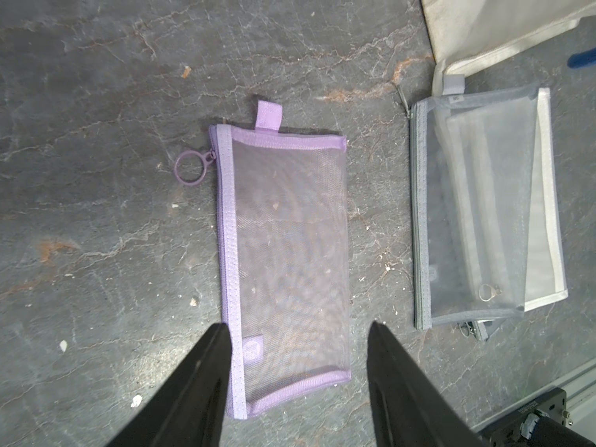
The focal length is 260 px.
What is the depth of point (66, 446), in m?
0.17
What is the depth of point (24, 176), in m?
0.16
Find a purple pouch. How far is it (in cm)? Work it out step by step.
Position in the image: (282, 245)
Endpoints: (274, 103), (294, 397)
Size in pixels = √((294 − 274)² + (397 − 103)²) = 295 px
Real size ≈ 23.7 cm
Depth = focal length × real size / size in pixels = 260 × 23.7 / 295 = 20.9 cm
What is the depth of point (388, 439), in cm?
7.6
